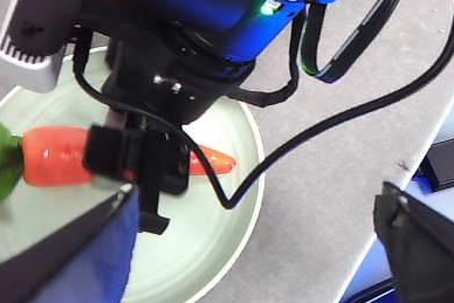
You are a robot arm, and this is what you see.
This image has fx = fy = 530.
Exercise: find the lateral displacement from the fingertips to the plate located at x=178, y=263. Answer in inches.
left: 2.1
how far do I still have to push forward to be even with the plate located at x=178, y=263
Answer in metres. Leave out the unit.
0.169
